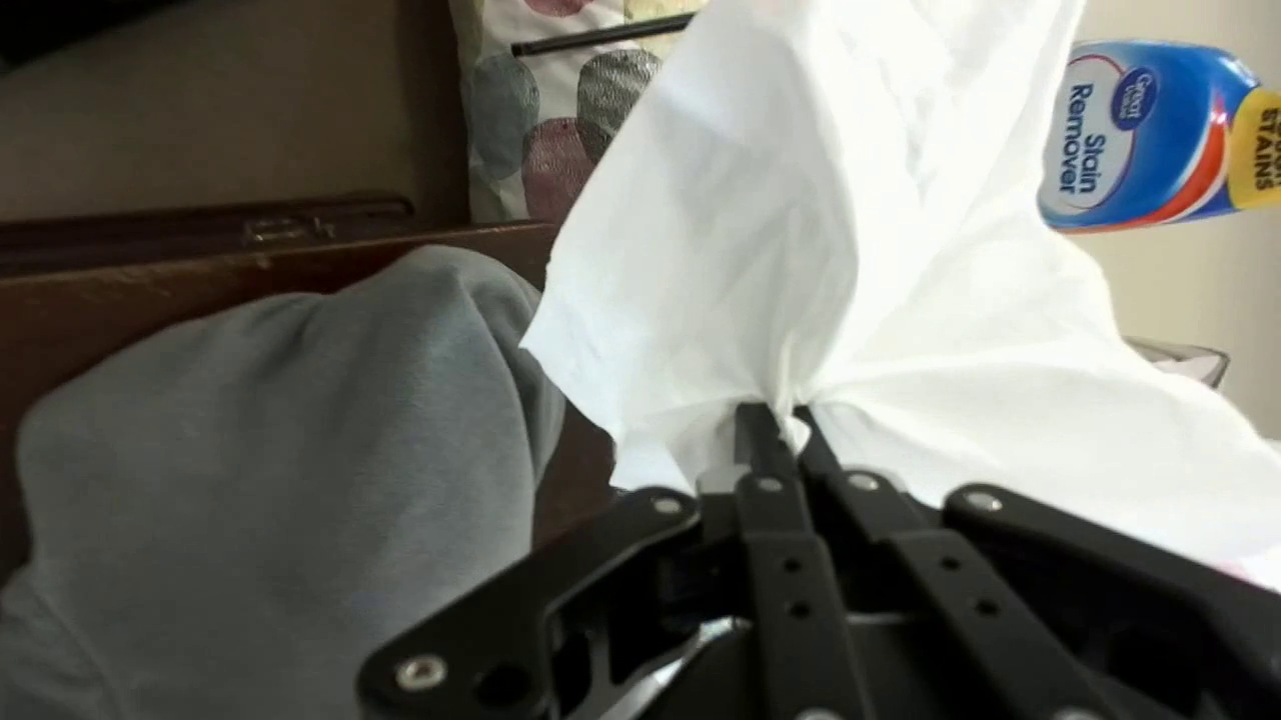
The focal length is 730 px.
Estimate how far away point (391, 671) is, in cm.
8.5
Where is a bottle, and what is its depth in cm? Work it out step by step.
Position in the image: (1141, 139)
Endpoints: (1159, 42), (1159, 224)
Apparent size = 224 − 42 = 182 px
Physical size ≈ 9.7 cm
Depth = focal length × physical size / apparent size = 730 × 9.7 / 182 = 38.9 cm
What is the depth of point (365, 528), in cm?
31.8
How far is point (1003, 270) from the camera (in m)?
0.173
